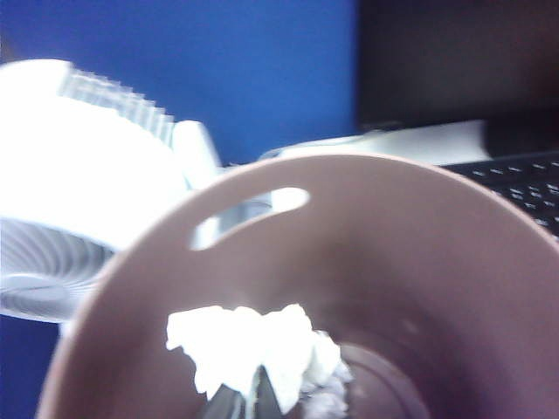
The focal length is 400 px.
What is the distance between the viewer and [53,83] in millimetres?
285

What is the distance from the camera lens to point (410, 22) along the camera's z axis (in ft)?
0.953

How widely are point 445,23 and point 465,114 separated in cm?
10.0

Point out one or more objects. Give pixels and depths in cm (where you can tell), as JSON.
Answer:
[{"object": "pink trash can", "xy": [418, 254], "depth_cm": 23.2}, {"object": "white fan", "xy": [79, 184], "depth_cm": 25.8}, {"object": "white paper wad", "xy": [249, 345]}]

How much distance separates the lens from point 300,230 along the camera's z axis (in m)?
0.243

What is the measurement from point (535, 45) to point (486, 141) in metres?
0.194

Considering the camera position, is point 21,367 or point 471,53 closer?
point 471,53

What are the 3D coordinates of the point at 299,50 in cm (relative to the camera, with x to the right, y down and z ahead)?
(1.3, -17.4, 43.1)

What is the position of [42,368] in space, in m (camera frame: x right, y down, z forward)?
(-0.259, 0.168, 0.422)

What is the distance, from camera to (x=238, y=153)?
553mm

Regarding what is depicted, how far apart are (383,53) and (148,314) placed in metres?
0.253

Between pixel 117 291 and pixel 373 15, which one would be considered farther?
pixel 373 15

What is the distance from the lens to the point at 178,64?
0.441 meters

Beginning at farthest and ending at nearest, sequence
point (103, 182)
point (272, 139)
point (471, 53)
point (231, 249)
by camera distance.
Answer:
point (272, 139) → point (471, 53) → point (103, 182) → point (231, 249)

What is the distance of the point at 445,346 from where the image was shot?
0.267 meters

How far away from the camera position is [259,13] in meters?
0.398

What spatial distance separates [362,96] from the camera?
342 mm

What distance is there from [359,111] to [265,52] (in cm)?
14.4
